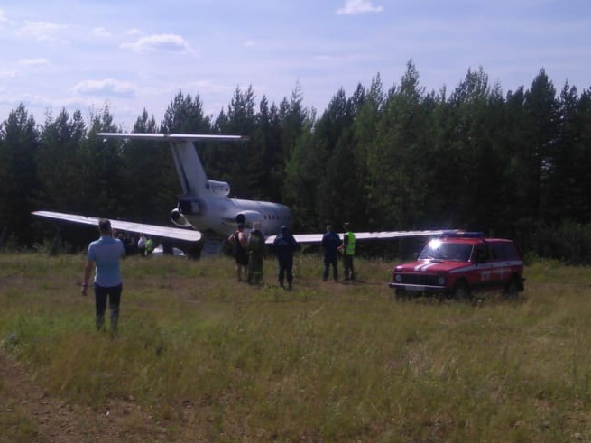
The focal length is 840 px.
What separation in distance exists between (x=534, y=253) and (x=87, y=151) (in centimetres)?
3163

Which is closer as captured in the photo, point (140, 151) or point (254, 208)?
point (254, 208)

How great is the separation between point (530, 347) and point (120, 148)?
52717 mm

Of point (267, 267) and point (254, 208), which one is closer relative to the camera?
point (267, 267)

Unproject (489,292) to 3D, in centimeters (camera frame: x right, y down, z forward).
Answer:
(463, 170, 2026)

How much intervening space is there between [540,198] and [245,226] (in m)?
22.1

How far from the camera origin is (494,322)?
14812mm

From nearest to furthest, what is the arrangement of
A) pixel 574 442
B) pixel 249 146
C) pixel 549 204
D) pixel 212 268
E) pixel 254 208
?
1. pixel 574 442
2. pixel 212 268
3. pixel 254 208
4. pixel 549 204
5. pixel 249 146

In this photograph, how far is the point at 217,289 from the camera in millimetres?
20422

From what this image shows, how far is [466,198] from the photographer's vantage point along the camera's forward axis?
46.2m

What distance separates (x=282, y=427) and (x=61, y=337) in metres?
3.95

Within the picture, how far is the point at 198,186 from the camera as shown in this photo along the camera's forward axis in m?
36.7

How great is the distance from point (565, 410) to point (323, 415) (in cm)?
249

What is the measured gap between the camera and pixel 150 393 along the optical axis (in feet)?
27.2

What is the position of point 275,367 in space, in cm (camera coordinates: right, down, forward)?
(-22, 165, 953)

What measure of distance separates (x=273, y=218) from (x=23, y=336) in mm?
30918

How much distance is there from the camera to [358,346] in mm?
11003

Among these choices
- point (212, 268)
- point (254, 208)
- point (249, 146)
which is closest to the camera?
point (212, 268)

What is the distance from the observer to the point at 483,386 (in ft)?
28.8

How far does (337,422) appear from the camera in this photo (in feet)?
24.3

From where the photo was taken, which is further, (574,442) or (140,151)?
(140,151)

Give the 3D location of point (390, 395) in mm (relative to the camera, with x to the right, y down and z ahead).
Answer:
(925, 1700, 8262)

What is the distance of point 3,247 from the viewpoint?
41832 millimetres
